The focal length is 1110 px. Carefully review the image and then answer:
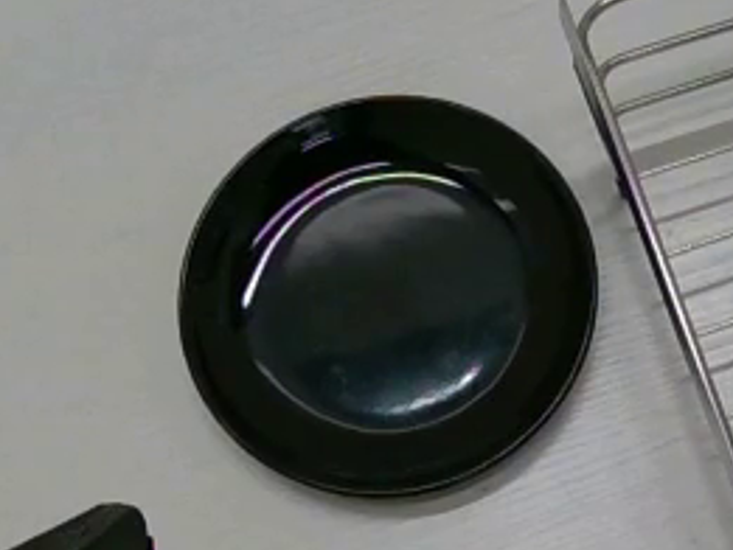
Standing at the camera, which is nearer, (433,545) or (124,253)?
(433,545)

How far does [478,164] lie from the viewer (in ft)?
1.344

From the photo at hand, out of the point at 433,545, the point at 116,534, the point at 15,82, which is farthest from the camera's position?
the point at 15,82

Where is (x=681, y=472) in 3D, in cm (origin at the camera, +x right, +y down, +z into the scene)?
(11.0, 6.9, 37.3)

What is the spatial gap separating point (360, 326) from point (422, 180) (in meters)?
0.060

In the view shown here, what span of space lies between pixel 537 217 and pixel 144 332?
0.154m

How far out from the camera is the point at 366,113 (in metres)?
0.420

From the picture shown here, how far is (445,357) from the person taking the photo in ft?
1.291

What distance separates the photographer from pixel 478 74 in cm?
44.0

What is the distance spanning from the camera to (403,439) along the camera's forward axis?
15.08 inches

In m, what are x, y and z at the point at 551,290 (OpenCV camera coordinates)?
(0.066, 0.006, 0.388)

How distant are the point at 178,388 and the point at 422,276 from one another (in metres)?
0.100

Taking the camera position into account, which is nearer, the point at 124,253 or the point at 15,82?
the point at 124,253

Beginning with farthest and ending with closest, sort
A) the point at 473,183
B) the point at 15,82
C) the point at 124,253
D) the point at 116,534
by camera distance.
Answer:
1. the point at 15,82
2. the point at 124,253
3. the point at 473,183
4. the point at 116,534

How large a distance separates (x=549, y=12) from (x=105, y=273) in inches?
7.90

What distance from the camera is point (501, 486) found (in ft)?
1.257

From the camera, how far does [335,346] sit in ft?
1.324

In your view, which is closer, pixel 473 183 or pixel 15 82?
pixel 473 183

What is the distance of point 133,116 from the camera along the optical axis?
0.462m

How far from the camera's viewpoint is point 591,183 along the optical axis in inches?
16.38

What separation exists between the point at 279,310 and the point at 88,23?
0.157 meters

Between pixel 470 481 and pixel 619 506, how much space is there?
0.053 meters

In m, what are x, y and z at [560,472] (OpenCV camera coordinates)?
(0.069, 0.070, 0.381)
